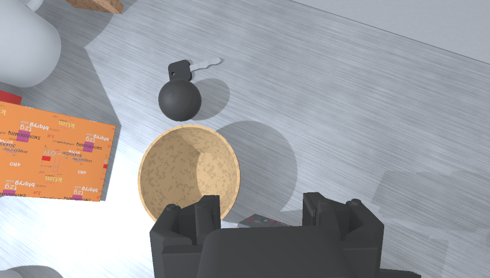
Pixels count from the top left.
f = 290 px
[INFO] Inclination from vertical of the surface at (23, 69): 3 degrees
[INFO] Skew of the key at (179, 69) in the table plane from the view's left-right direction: 11 degrees
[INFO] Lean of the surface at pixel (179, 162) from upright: 31 degrees
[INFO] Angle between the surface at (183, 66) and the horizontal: 0 degrees
